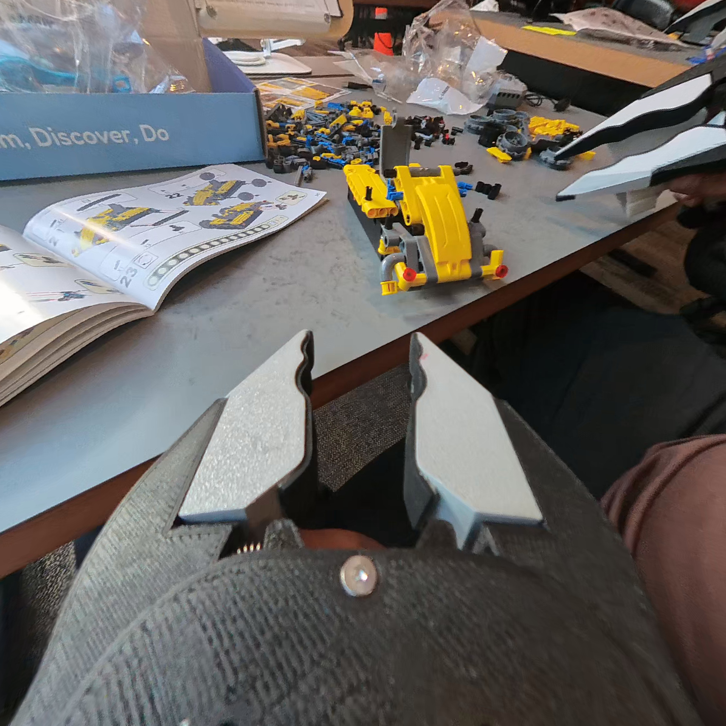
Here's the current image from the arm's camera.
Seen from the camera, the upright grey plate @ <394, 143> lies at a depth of 23.1 cm.
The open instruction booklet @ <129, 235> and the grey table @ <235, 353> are 11.8 cm apart.
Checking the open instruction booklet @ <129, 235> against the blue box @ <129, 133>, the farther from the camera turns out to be the blue box.
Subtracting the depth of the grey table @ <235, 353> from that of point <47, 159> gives 7.8 cm.
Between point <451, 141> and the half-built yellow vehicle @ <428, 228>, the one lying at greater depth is point <451, 141>.
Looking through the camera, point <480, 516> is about 6.2 cm away.
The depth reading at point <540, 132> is 42.5 cm.
